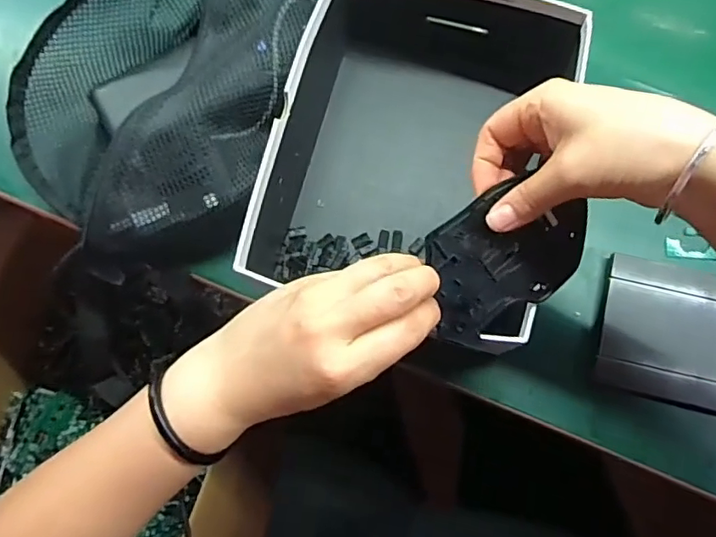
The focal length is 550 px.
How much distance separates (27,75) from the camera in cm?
44.4

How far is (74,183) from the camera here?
1.505 feet

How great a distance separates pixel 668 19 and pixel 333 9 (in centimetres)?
54.0

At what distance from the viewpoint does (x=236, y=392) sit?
0.287 m

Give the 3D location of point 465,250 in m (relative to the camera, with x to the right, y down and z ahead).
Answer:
(0.062, -0.010, 0.310)

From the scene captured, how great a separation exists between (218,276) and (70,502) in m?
0.193

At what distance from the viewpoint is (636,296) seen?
0.399 meters

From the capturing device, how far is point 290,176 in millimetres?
415

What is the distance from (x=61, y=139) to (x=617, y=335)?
46.0 cm

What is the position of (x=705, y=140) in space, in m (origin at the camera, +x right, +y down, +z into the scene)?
(0.154, -0.057, 0.234)

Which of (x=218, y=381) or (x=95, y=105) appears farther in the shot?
(x=95, y=105)

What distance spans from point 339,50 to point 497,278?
0.831ft

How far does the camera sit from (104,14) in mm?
430

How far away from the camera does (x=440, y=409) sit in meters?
0.663

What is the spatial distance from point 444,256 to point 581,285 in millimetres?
165

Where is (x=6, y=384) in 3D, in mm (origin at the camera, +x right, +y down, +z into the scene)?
(-518, 171, 847)

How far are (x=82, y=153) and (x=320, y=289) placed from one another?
0.968 ft

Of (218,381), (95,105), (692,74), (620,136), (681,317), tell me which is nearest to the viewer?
(620,136)

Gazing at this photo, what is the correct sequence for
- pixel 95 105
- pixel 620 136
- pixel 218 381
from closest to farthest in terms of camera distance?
pixel 620 136 → pixel 218 381 → pixel 95 105

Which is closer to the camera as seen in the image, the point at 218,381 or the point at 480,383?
the point at 218,381

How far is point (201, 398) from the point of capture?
11.63 inches

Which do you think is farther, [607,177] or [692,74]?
[692,74]

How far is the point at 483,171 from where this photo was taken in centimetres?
31.2
